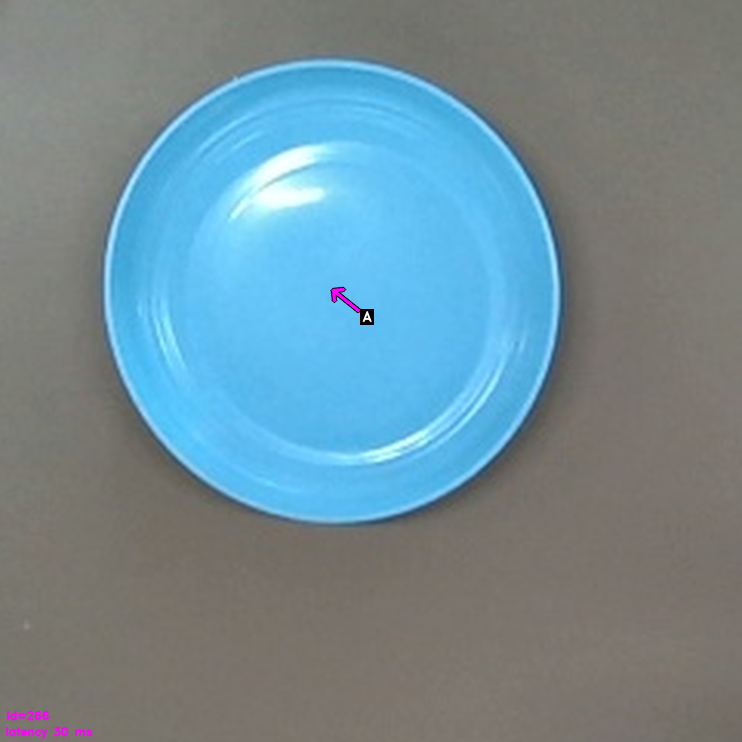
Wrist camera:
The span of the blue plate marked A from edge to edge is 0.202 m.
